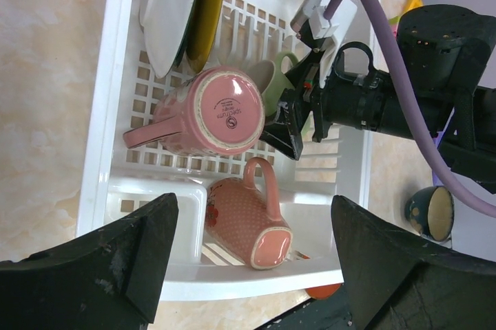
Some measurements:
The pink handle located at (149,133) sits toward which compass direction, east or west, if this photo was taken with the camera level and looking south?

East

After a horizontal flip of the picture, would the pink handle located at (149,133) sit further to the right or left than the pink mug located at (246,225)?

Right

If someone viewed this photo upside down, would the pink mug located at (246,225) look lower than the pink handle located at (149,133) to them?

No

